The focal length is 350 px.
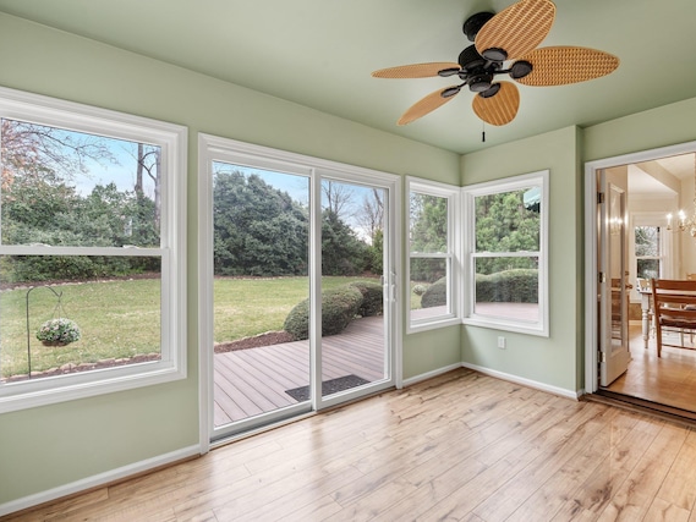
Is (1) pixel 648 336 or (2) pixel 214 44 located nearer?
(2) pixel 214 44

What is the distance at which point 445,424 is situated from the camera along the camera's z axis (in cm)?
275

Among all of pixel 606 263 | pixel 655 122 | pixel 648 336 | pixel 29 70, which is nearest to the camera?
pixel 29 70

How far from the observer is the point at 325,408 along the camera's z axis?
3.04 metres

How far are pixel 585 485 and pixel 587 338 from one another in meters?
1.68

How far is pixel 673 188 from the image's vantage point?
6373mm

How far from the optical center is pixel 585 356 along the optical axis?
332 centimetres

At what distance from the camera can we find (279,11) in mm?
1780

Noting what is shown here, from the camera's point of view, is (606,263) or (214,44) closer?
(214,44)

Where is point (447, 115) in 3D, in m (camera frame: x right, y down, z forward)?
(0.86, -1.27, 3.02)

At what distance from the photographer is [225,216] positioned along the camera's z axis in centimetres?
259

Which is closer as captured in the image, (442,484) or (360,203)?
(442,484)

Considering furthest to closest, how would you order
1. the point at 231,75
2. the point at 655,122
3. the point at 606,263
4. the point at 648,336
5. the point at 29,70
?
1. the point at 648,336
2. the point at 606,263
3. the point at 655,122
4. the point at 231,75
5. the point at 29,70

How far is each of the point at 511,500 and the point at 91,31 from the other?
3482 millimetres

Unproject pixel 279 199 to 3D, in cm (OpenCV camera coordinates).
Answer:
(-56, -50, 284)

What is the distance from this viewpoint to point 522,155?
3.60m

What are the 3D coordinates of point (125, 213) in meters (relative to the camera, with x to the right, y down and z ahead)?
(-1.40, -0.30, 2.21)

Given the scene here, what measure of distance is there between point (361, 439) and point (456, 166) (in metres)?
3.16

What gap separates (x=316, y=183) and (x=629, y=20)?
2185 millimetres

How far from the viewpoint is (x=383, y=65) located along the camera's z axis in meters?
2.25

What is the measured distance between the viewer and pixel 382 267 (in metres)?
3.53

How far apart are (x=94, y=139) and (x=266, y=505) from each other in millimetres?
2342

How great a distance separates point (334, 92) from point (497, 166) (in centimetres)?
214
